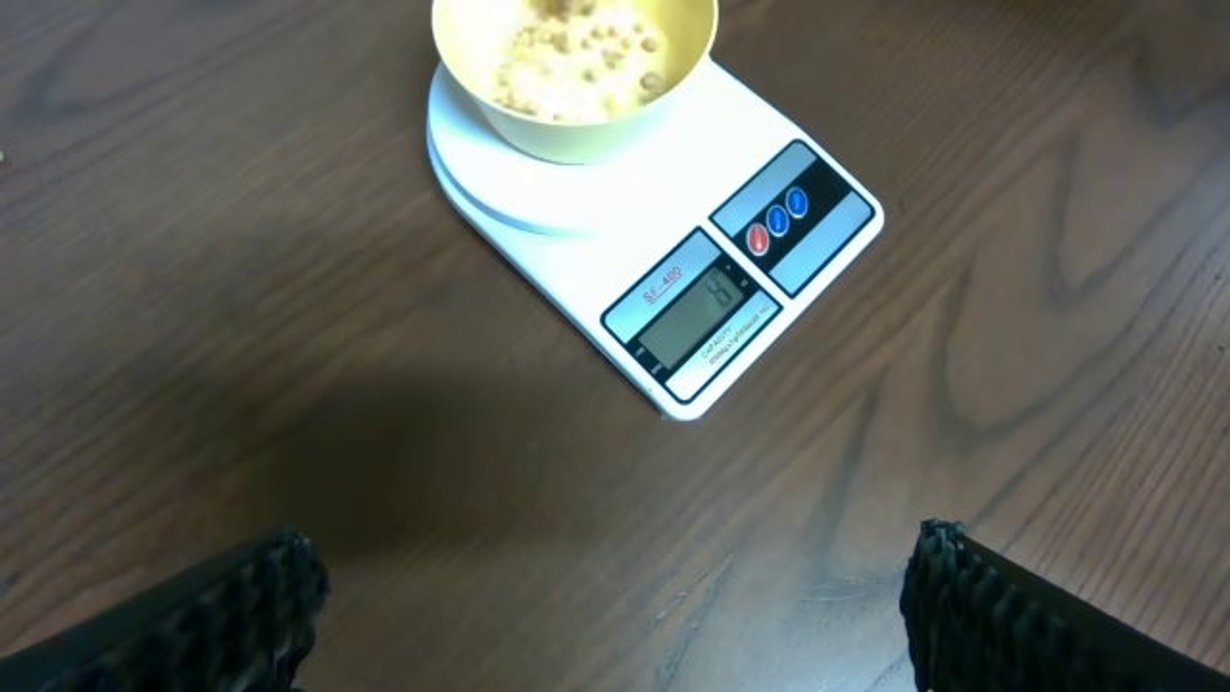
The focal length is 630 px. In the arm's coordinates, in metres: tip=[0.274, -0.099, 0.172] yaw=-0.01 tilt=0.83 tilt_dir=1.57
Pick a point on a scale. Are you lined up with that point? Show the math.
Scale: pixel (681, 241)
Spot straight below the gripper: (616, 583)
Gap right in the picture ≈ 0.029 m
Gap up in the picture ≈ 0.149 m
Picture right, in the arm's axes = (cos(yaw), sin(yaw)) = (cos(-0.01), sin(-0.01)) = (1.000, -0.010)
Picture up, in the arm's axes = (-sin(yaw), cos(yaw)) = (0.010, 1.000)
Move = gap right × picture right + gap up × picture up = 0.029 × (1.000, -0.010) + 0.149 × (0.010, 1.000) = (0.030, 0.149) m
New position = tip + move = (0.274, -0.099) + (0.030, 0.149) = (0.304, 0.050) m
Distance to move = √(0.030² + 0.149²) = 0.152 m
Lined up (within 0.02 m)? 0.152 ≥ 0.02, so no
